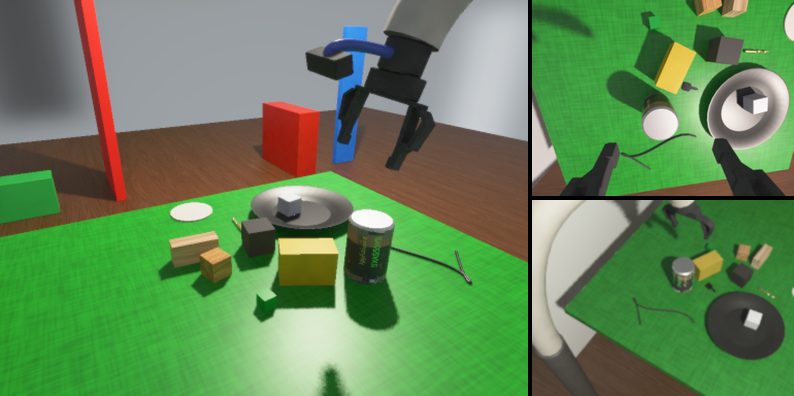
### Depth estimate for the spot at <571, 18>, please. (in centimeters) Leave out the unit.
28.6

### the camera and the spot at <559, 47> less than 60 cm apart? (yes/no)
Yes.

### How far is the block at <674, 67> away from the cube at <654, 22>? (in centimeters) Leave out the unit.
10.6

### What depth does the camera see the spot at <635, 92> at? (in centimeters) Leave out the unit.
34.7

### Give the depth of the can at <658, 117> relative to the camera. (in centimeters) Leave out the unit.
25.5

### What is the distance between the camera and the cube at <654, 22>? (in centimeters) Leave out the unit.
28.8

